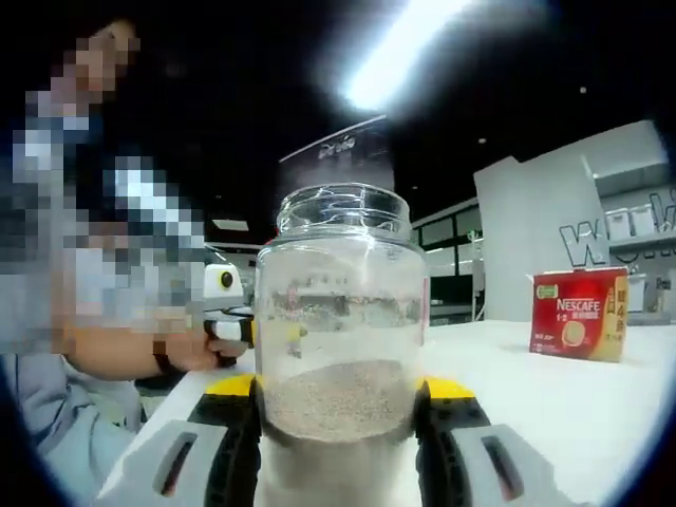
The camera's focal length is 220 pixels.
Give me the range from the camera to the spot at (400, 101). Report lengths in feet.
5.4 feet
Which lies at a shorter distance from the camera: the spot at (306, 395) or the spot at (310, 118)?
The spot at (306, 395)
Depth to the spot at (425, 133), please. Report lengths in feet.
6.7 feet
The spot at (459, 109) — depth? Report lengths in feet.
5.0 feet
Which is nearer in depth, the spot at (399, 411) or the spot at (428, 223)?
The spot at (399, 411)
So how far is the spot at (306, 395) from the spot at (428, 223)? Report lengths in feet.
15.8 feet
